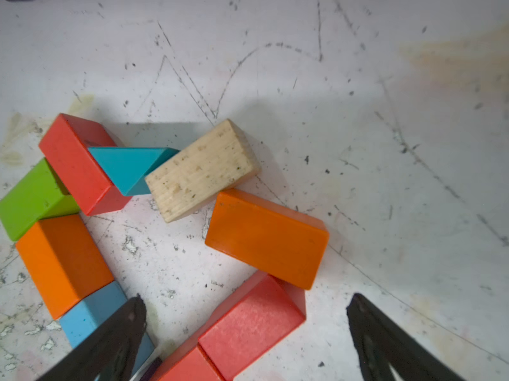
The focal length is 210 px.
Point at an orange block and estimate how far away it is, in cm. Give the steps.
Location: (63, 259)
Endpoints: (40, 220), (83, 298)
Size in pixels = √((83 − 40)² + (298 − 220)²) = 89 px
Real size ≈ 5.9 cm
Depth = focal length × real size ÷ size in pixels = 210 × 5.9 ÷ 89 = 13.9 cm
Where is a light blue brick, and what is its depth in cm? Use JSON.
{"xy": [80, 322], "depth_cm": 14.3}
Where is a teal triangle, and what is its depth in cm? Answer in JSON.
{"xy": [126, 164], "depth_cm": 12.8}
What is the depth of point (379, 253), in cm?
12.4
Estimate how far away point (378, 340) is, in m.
0.075
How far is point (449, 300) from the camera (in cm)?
11.7
